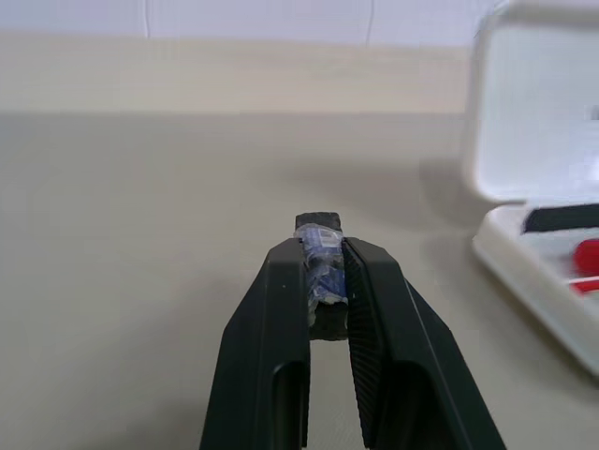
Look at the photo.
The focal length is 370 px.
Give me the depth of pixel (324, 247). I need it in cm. The depth is 9.5 centimeters.
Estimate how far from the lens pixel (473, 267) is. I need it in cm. Estimated at 19.2 centimeters.
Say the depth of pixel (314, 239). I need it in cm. 9.9 centimeters or so.
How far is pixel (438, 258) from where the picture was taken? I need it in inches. Maybe 7.6 inches.
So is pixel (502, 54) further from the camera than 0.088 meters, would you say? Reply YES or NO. YES.
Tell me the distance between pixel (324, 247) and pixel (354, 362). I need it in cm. That's roughly 3.0 centimeters.
